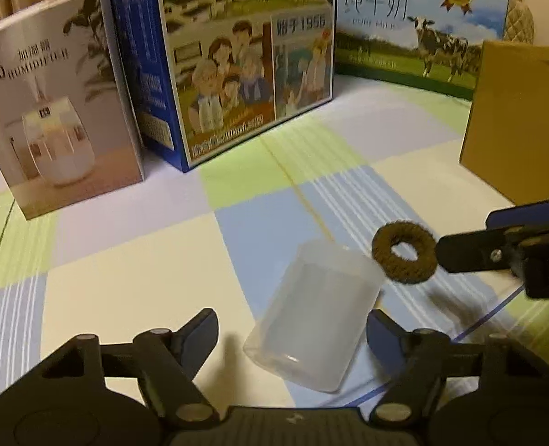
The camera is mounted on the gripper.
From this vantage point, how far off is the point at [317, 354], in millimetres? The depth is 146 mm.
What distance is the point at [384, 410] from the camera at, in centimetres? Roughly 5.8 cm from the viewpoint.
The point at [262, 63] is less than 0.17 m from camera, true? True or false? false
